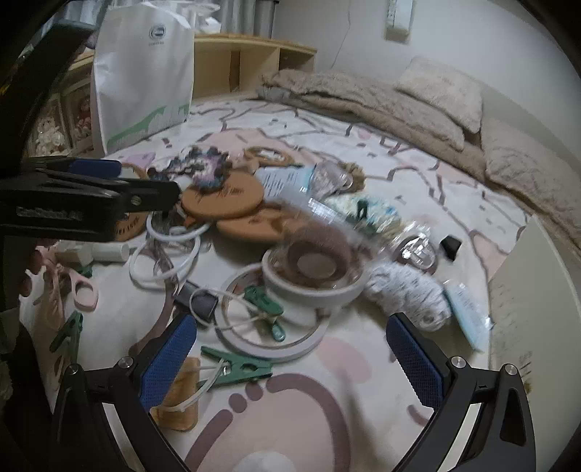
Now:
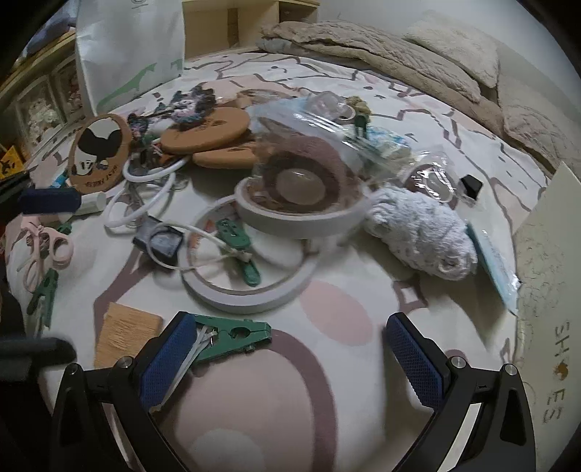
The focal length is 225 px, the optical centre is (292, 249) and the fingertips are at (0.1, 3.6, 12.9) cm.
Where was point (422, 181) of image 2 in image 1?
[409, 252]
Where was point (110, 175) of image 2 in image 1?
[132, 226]
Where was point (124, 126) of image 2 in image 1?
[144, 177]
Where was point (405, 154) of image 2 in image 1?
[396, 225]
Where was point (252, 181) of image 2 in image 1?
[274, 256]
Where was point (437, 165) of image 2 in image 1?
[421, 236]
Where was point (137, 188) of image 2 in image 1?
[161, 244]
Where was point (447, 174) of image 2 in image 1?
[429, 242]
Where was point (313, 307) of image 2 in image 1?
[326, 356]
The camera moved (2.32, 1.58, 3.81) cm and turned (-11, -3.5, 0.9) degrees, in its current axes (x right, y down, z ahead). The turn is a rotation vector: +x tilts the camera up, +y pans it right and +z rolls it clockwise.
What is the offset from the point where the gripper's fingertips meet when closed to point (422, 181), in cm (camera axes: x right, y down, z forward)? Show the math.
In image 1: (409, 252)
Lens distortion: too large to triangulate
Estimated depth ~ 14.6 cm
Right of the camera ~ 10.0 cm
Down from the camera ~ -5.2 cm
From the fingertips = (right, down, depth) - fingertips = (10.0, -5.2, 14.6) - (0.1, 3.6, 12.9) = (9.9, -8.8, 1.7) cm
If I closed now, would that point be between the fingertips? no
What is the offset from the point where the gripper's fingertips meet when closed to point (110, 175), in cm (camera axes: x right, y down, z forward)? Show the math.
In image 1: (132, 226)
Lens distortion: too large to triangulate
Estimated depth ~ 17.1 cm
Right of the camera ~ -19.5 cm
Down from the camera ~ -8.0 cm
From the fingertips = (right, down, depth) - fingertips = (-19.5, -8.0, 17.1) - (0.1, 3.6, 12.9) = (-19.6, -11.6, 4.2) cm
If I closed now, would that point be between the fingertips? no
